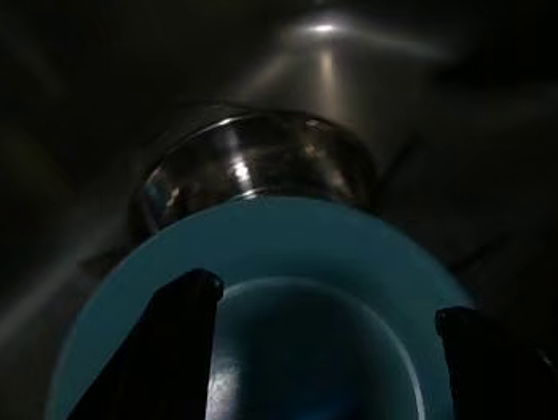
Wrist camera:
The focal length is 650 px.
[request] Is the surface at (407, 356) more in the foreground than the surface at (518, 152)?
[reply] yes
[request] Is the surface at (222, 174) more in the foreground than the surface at (434, 154)?
[reply] yes
[request] Is the surface at (318, 245) more in the foreground than the surface at (311, 74)?
[reply] yes
[request] How far does the surface at (318, 245) sit from the surface at (407, 356), in metres? Answer in a sentence.
[reply] It's about 0.057 m.
